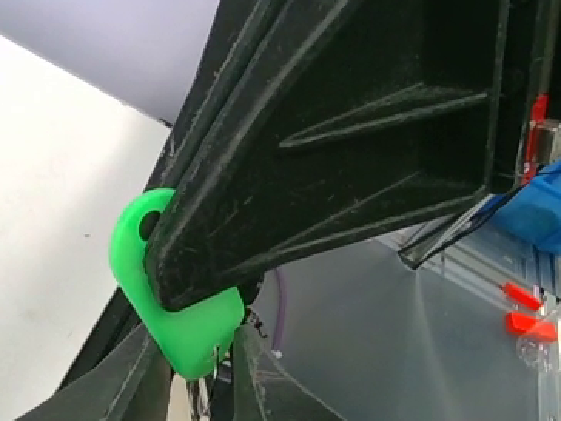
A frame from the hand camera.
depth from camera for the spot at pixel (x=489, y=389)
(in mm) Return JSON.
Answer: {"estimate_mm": 757}
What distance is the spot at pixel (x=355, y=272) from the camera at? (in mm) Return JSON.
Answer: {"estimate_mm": 779}
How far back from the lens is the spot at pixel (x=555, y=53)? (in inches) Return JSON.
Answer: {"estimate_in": 5.4}
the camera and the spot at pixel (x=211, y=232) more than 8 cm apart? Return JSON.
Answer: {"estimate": true}
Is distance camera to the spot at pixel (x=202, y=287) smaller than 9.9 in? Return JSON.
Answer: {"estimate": true}
